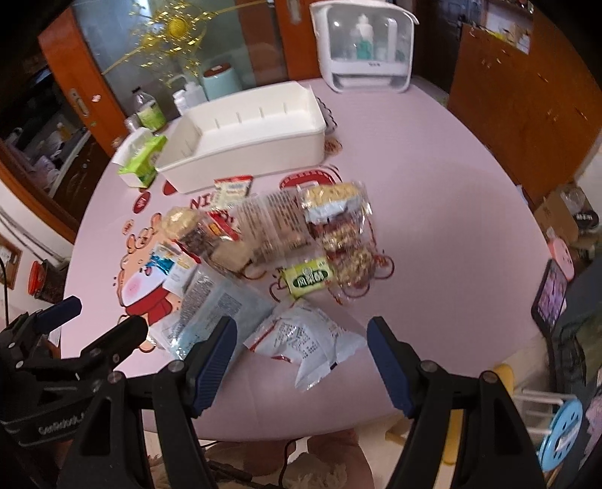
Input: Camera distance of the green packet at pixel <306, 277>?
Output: Maybe 29.2 cm.
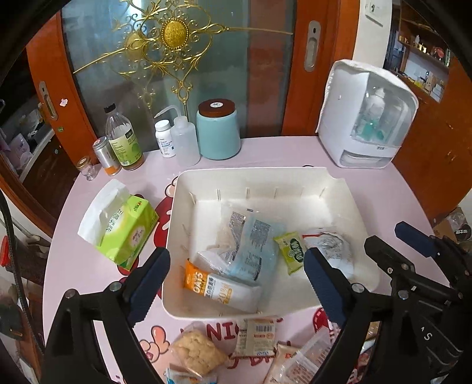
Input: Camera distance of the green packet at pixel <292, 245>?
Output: Maybe 30.0 cm.
